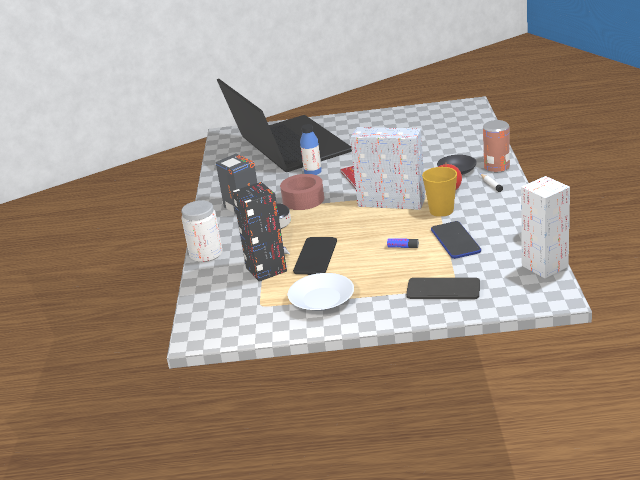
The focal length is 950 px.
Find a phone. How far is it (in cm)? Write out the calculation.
Position in the image: (443, 288)
Edges: (407, 288), (479, 288)
Span in pixels = 479 - 407 = 72 px
True span ~ 15.1 cm
Depth = focal length * true span / span in pixels = 950 * 15.1 / 72 = 199.2 cm
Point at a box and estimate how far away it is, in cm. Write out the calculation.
Position in the image: (388, 167)
Edges: (387, 128), (387, 207)
Span in pixels = 207 - 128 = 79 px
True span ~ 19.9 cm
Depth = focal length * true span / span in pixels = 950 * 19.9 / 79 = 239.3 cm
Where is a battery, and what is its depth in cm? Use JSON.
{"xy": [402, 243], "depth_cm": 217.5}
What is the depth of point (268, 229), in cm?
208.6
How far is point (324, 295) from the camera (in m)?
2.046
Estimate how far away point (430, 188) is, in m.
2.255
